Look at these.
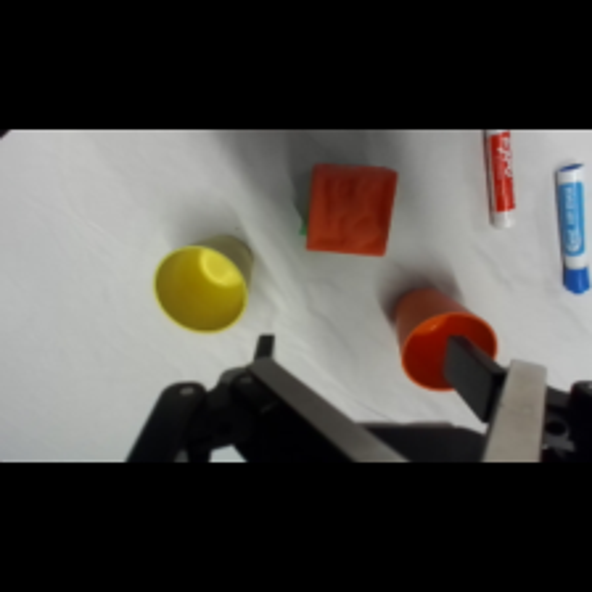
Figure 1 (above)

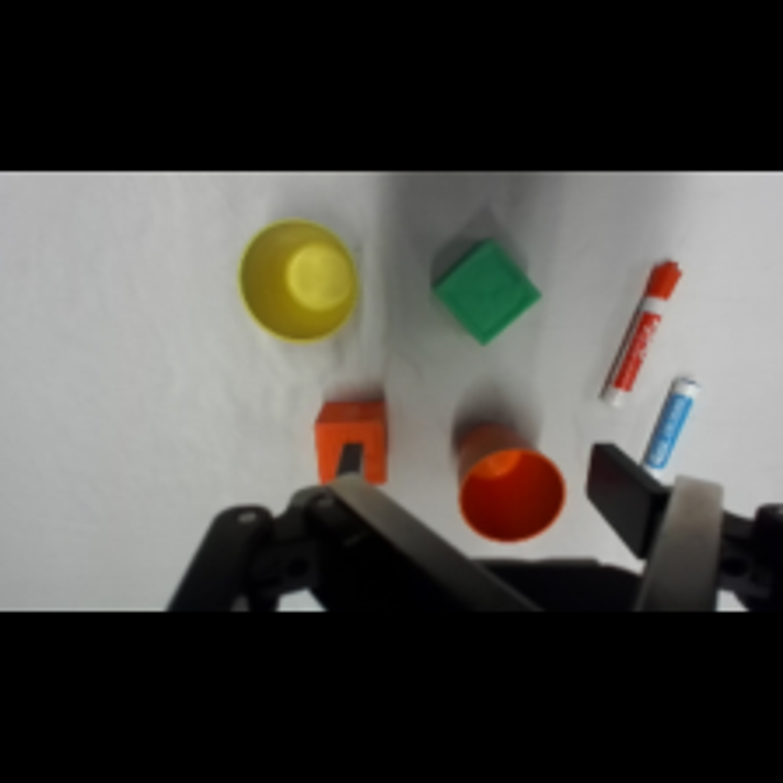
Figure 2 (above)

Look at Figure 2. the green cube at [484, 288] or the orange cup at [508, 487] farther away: The orange cup
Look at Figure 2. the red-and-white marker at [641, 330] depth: 35.0 cm
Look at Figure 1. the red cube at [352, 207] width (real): 5.3 cm
